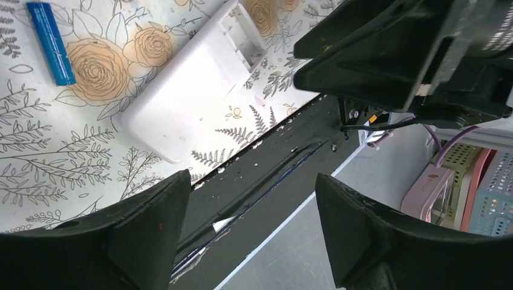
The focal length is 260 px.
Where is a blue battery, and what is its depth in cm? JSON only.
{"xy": [51, 42], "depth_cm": 13.9}
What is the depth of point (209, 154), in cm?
23.6
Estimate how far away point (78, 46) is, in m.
0.155
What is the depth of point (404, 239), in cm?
6.2
